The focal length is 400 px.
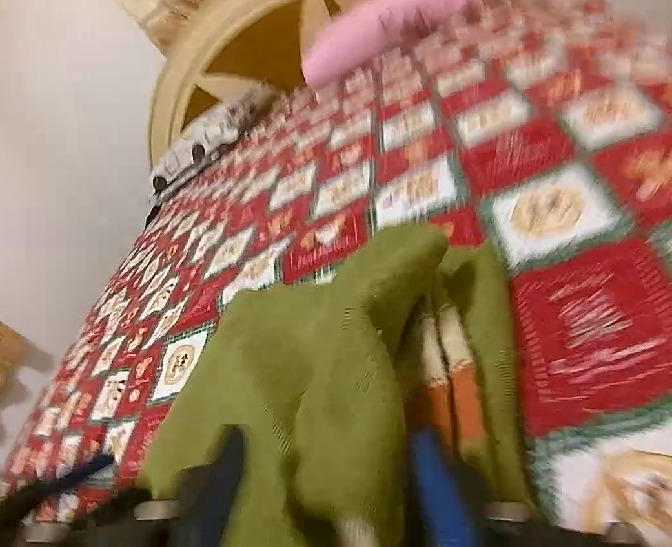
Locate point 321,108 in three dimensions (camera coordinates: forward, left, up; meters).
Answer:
(0.890, 0.033, 0.394)

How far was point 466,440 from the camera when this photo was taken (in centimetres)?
13.8

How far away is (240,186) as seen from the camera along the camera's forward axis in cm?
80.2

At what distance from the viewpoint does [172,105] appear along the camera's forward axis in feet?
5.270

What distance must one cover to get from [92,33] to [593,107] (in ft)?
6.744

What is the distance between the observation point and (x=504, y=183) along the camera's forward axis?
0.904 feet

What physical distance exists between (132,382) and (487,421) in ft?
1.478

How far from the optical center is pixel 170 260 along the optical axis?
762mm

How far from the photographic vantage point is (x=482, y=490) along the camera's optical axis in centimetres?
8.1

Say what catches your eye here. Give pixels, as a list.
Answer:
- garment (299, 403)

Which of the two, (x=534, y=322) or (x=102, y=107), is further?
(x=102, y=107)

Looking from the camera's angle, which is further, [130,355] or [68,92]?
[68,92]

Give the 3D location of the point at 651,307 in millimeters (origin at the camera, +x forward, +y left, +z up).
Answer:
(143, -148, -9)

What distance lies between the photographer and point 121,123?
171.5 centimetres

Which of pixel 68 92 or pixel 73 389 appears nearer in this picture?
pixel 73 389

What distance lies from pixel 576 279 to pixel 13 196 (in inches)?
95.78

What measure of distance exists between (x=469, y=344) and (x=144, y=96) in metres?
1.955

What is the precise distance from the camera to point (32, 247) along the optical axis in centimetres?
167.1
